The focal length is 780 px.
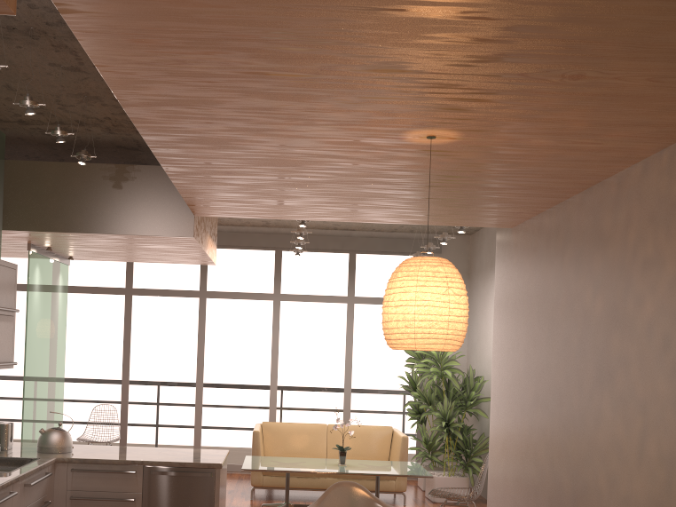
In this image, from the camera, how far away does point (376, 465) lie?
7990 mm

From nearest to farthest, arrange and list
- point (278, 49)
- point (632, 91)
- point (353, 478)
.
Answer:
point (278, 49)
point (632, 91)
point (353, 478)

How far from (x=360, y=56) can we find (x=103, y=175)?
402 centimetres

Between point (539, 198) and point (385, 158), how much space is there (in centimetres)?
145

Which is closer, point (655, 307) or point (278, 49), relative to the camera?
point (278, 49)

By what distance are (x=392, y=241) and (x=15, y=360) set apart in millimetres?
5434

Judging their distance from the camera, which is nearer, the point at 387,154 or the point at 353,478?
the point at 387,154

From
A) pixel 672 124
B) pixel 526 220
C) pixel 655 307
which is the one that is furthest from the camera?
pixel 526 220

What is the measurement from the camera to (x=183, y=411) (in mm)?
10478

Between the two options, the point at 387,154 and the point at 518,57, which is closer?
the point at 518,57

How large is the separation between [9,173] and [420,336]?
4.22 metres

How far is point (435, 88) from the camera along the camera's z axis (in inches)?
126

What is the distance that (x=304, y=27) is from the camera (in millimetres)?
2643

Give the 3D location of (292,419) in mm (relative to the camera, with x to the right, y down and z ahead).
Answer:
(-624, 2273, 10568)

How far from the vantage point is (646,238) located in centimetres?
414

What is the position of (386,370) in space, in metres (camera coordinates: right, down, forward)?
(0.67, 1.61, 10.74)

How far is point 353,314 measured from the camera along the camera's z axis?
10793 mm

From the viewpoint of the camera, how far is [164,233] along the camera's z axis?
636 cm

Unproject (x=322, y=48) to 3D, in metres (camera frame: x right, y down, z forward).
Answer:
(-0.06, -0.71, 2.82)

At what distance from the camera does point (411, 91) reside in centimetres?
325

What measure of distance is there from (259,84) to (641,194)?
2182 mm

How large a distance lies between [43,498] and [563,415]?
3.54m

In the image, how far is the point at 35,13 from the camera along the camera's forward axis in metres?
4.05
